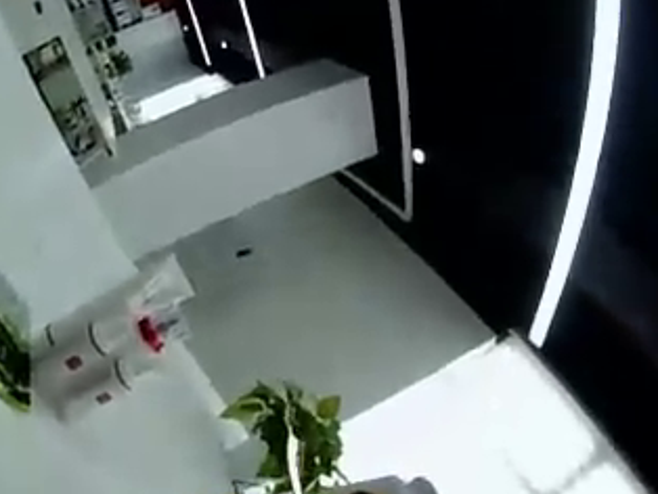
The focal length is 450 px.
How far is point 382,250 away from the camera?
3622mm

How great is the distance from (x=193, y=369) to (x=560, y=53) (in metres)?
2.35

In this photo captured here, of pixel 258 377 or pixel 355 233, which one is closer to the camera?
pixel 258 377

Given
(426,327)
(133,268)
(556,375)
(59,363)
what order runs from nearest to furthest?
(59,363) < (133,268) < (556,375) < (426,327)

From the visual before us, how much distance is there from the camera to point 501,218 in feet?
9.72

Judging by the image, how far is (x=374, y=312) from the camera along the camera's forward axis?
3.18 meters

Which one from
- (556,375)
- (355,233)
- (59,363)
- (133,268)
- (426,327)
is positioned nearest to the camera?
(59,363)

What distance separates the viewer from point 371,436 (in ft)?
8.38

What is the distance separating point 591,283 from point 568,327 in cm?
43.1

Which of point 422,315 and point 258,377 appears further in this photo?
point 422,315

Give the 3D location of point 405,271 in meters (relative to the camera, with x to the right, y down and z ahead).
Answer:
(0.599, 0.182, 3.436)

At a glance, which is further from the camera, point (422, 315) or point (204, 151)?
point (422, 315)

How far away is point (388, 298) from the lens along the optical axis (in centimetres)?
326.7

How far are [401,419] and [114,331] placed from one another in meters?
2.54

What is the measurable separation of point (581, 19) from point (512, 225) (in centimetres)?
151.2

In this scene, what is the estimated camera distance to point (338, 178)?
4.37 metres

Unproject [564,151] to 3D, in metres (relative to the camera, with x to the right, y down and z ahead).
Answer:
(1.368, -0.592, 2.286)

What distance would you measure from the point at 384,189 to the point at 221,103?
1.59 metres

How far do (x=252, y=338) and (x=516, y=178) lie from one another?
83.73 inches

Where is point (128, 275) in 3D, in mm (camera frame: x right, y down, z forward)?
(-540, 66, 1113)

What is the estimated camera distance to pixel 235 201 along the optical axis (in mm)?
3077

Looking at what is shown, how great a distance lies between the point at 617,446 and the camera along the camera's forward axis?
85.96 inches

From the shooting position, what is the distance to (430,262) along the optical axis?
3483mm
